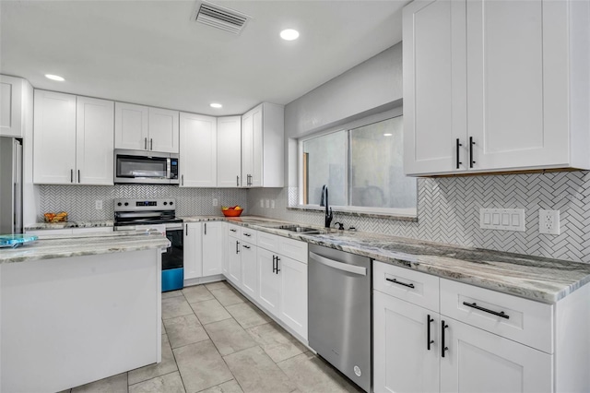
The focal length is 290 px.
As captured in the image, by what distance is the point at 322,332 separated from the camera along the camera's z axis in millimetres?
2076

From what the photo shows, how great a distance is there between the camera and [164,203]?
4172 mm

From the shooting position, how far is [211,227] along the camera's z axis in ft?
13.2

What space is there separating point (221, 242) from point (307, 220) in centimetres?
143

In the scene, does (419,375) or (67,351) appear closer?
(419,375)

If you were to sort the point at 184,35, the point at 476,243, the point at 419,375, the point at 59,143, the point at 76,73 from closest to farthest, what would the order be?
1. the point at 419,375
2. the point at 476,243
3. the point at 184,35
4. the point at 76,73
5. the point at 59,143

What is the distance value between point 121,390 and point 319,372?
1290 mm

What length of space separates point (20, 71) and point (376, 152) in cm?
350

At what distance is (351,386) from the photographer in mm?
1866

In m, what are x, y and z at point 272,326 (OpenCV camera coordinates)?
(-0.21, 1.23, 2.72)

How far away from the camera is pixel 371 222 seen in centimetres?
256

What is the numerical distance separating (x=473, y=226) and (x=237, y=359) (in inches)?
75.8

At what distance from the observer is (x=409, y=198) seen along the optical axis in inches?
93.7

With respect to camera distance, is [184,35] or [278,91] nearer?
[184,35]

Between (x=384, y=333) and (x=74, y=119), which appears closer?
(x=384, y=333)

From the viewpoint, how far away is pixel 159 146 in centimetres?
391

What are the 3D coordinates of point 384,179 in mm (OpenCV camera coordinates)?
(820, -155, 2615)

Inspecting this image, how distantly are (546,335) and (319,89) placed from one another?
2757 millimetres

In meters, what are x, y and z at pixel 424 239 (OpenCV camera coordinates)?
(0.95, 0.32, 2.11)

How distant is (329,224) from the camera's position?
9.54 ft

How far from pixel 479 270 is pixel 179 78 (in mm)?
3026

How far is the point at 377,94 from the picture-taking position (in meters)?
2.38

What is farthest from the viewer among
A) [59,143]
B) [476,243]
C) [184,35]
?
[59,143]
